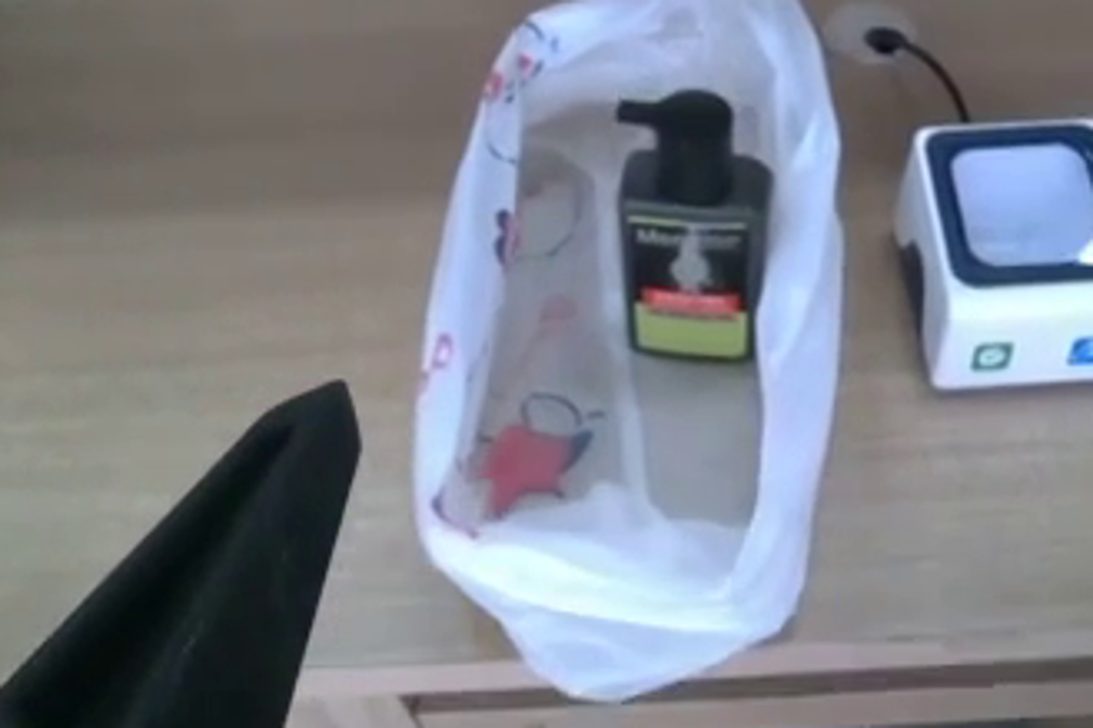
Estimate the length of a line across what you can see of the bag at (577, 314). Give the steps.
Actual span ≈ 16.2 cm
Endpoints: (429, 298), (838, 342)
Apparent span = sqrt((838 - 429)^2 + (342 - 298)^2) = 411 px
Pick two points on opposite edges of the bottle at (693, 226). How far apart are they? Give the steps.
Actual span ≈ 5.9 cm
Endpoints: (623, 228), (766, 224)
Apparent span = sqrt((766 - 623)^2 + (228 - 224)^2) = 143 px
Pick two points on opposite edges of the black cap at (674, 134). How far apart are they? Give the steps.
Actual span ≈ 4.1 cm
Endpoints: (674, 94), (674, 201)
Apparent span = 201 - 94 = 107 px
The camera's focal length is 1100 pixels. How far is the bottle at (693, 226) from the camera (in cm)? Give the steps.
Depth = focal length * actual span / apparent span = 1100 * 5.9 / 143 = 45.4 cm
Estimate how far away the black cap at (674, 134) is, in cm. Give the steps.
Depth = focal length * actual span / apparent span = 1100 * 4.1 / 107 = 42.1 cm
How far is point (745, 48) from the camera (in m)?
0.53
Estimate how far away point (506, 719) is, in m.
0.55
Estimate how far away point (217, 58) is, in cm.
66.6
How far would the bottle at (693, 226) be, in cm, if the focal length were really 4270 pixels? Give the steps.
Depth = focal length * actual span / apparent span = 4270 * 5.9 / 143 = 176.2 cm
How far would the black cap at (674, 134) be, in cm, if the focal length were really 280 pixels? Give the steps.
Depth = focal length * actual span / apparent span = 280 * 4.1 / 107 = 10.7 cm
